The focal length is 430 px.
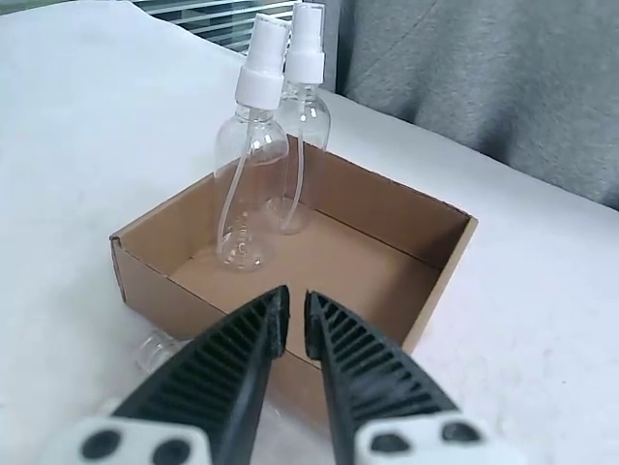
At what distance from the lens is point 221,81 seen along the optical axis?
0.51 m

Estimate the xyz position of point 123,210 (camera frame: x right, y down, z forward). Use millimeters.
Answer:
(-141, -16, 317)

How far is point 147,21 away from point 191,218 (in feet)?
1.52

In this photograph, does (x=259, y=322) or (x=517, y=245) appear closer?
(x=259, y=322)

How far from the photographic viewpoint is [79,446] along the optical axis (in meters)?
0.07

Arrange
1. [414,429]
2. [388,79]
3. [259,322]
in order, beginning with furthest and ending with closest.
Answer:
[388,79] > [259,322] > [414,429]

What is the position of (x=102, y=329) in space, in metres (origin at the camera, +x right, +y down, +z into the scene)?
(-0.117, 0.053, 0.238)

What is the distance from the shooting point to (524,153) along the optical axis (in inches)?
17.52

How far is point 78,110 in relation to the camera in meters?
0.41

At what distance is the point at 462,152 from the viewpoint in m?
0.46

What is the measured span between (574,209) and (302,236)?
263 millimetres

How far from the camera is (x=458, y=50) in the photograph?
1.403 ft

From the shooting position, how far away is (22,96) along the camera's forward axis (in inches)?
16.42

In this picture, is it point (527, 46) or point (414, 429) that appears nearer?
point (414, 429)

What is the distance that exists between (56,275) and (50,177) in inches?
4.27

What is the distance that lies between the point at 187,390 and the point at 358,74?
1.609ft

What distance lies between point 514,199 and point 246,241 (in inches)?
9.97

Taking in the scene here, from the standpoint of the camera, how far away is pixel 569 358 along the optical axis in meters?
0.27

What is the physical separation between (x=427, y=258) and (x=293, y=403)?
15.4 cm

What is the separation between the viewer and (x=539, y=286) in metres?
0.32

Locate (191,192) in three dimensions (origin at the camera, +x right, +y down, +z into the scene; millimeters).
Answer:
(-76, -24, 262)

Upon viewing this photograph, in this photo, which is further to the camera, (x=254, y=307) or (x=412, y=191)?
(x=412, y=191)

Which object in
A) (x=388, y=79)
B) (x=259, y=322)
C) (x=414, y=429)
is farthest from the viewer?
(x=388, y=79)
